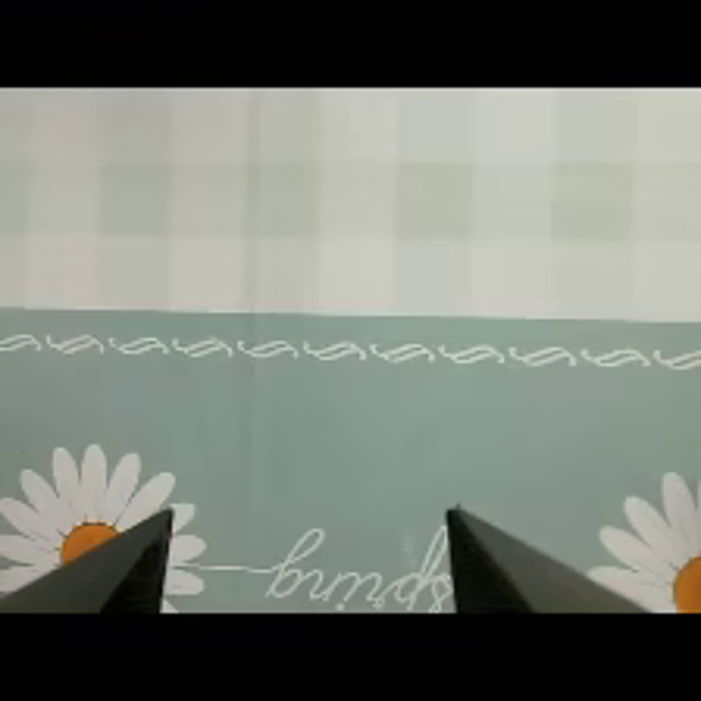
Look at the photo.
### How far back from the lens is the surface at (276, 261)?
0.390 meters

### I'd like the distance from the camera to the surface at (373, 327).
0.385 meters

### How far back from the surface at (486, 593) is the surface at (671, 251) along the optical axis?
0.206 meters

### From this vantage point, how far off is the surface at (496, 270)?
0.381 meters

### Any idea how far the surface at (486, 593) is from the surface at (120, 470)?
0.271 meters

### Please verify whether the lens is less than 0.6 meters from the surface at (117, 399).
yes

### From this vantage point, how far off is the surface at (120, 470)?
0.397 meters

